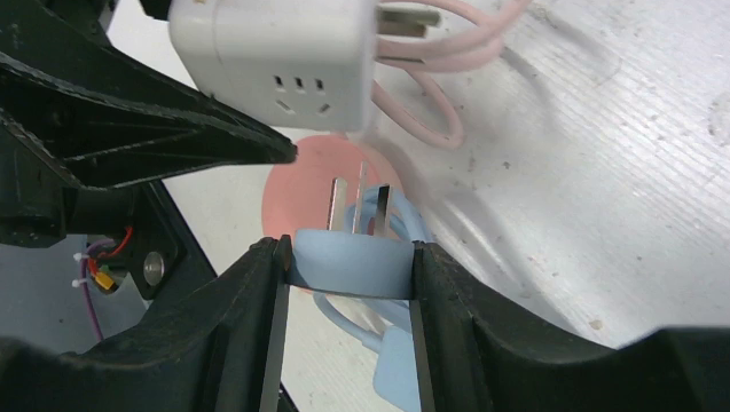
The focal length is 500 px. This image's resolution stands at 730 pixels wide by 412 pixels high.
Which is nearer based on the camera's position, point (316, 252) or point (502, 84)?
point (316, 252)

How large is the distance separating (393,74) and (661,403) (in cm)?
30.8

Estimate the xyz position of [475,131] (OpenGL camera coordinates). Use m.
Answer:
(0.065, 0.044, -0.292)

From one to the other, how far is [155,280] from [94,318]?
0.121 m

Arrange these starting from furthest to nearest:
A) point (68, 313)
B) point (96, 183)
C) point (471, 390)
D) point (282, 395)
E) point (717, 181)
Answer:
point (68, 313) → point (282, 395) → point (717, 181) → point (96, 183) → point (471, 390)

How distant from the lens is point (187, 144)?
17.4 centimetres

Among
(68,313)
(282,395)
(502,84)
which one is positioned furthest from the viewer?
(68,313)

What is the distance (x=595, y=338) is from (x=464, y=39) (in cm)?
16.2

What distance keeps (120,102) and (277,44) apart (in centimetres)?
4.9

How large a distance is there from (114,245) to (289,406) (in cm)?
25.1

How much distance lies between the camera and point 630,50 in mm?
247

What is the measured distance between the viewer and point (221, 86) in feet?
0.508

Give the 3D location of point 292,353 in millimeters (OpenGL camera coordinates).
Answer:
(-52, -106, -362)

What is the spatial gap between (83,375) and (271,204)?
0.313 m

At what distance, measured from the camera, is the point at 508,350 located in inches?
2.53

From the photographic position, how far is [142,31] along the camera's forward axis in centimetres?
49.9

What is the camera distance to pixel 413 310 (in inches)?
5.86

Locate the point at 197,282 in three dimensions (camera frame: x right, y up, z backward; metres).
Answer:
(-0.143, -0.065, -0.425)

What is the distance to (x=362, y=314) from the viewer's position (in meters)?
0.324

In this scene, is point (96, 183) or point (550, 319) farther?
point (550, 319)

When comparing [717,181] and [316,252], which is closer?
[316,252]

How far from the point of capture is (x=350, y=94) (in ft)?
0.500

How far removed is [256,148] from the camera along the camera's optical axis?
0.179 m
